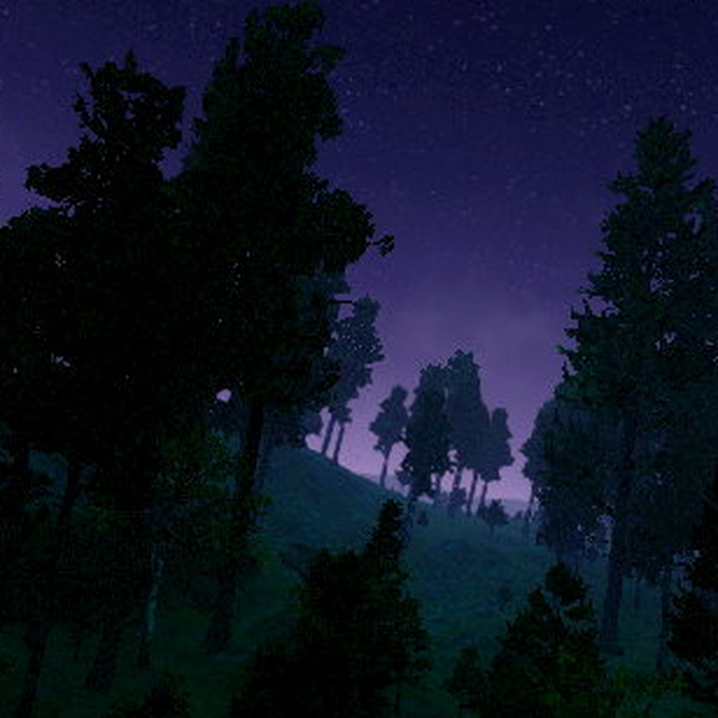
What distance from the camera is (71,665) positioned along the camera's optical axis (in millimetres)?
45925

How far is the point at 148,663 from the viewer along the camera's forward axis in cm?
4842

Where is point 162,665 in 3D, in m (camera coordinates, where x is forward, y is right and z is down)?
(49.69, -13.47, 20.90)

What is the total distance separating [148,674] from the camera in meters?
46.9

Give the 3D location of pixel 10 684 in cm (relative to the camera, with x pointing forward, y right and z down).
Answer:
(3868, -1873, 1746)

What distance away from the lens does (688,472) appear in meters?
80.5

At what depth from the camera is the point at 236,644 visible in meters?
57.8

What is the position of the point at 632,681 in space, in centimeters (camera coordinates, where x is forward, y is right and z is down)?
(2589, 934, 1109)

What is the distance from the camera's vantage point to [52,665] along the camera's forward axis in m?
44.2

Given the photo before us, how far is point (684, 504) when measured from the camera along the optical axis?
80.2 meters

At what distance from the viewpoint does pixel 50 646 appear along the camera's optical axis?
166ft

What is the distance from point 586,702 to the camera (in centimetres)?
2507
